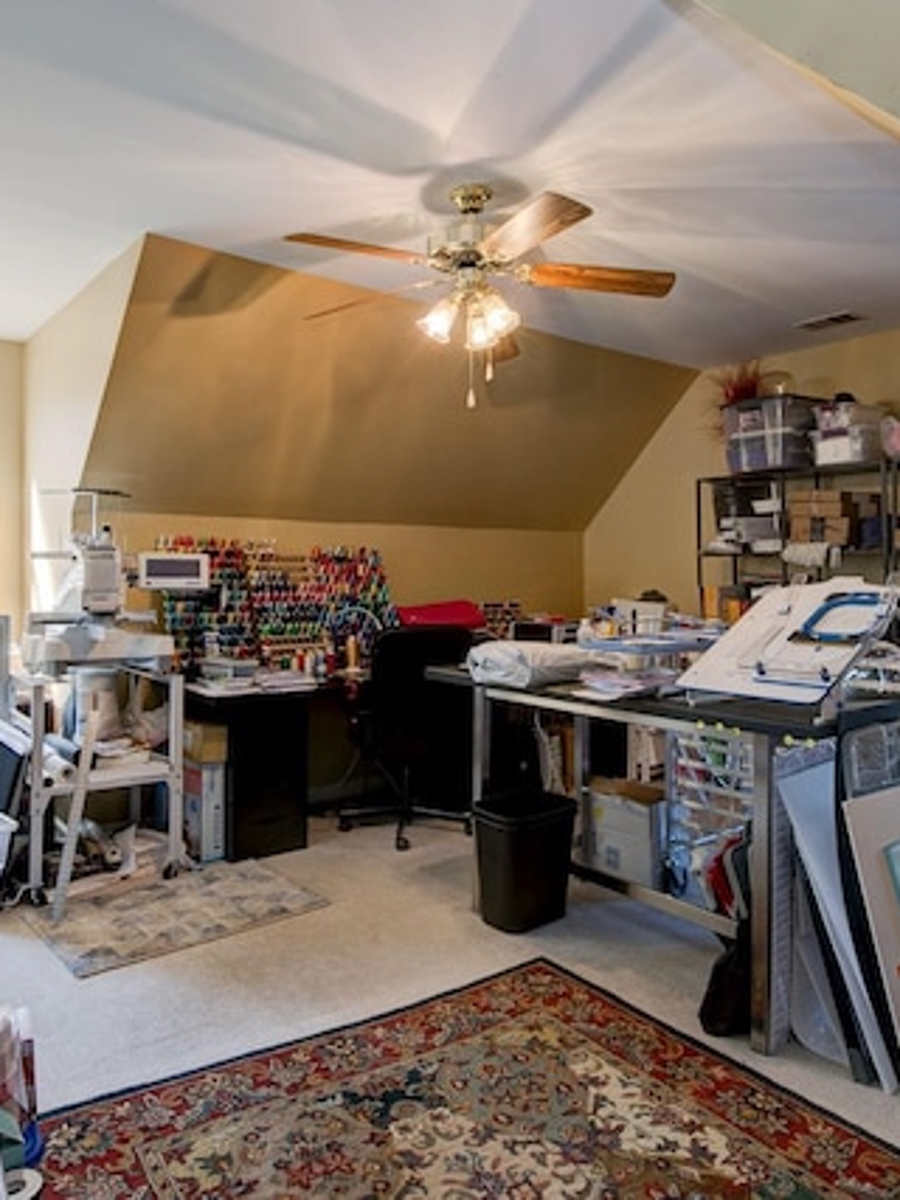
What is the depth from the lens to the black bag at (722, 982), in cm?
242.0
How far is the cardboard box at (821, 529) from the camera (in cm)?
437.9
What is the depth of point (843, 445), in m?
4.227
